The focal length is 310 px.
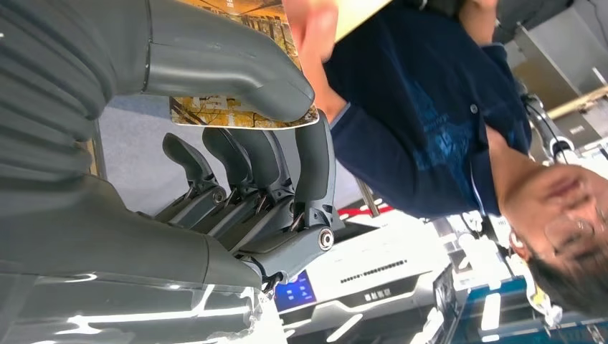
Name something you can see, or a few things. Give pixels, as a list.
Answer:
- white machine (373, 276)
- printed yellow-brown card (244, 107)

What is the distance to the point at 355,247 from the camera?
119.94 inches
